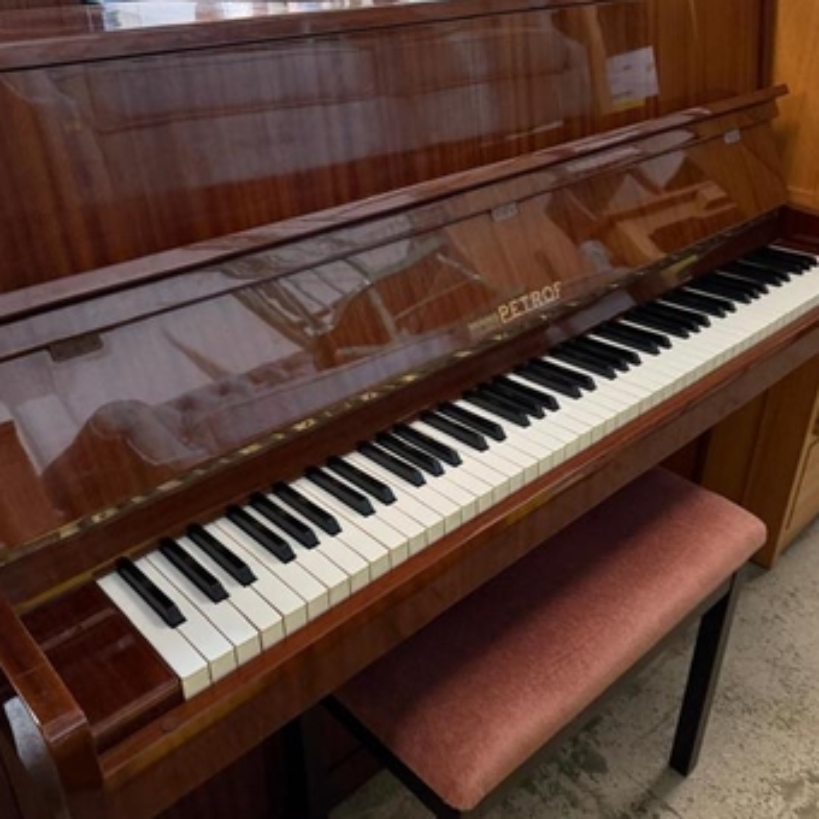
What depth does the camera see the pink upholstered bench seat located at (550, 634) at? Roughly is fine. 59 inches.
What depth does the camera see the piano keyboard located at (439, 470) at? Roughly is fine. 54 inches.
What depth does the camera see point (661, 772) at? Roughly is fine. 77 inches.
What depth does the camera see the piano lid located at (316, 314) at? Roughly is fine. 54 inches.
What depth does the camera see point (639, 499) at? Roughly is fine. 68 inches.
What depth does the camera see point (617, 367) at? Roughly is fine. 63 inches.
